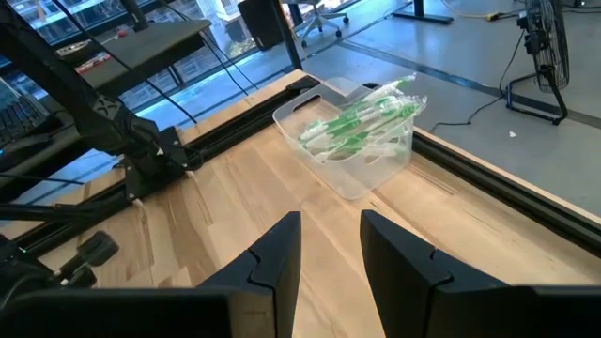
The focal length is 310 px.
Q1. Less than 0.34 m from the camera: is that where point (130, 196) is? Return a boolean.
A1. False

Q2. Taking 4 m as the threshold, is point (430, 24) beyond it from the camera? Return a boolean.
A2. False

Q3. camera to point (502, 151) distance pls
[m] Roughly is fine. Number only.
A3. 1.5

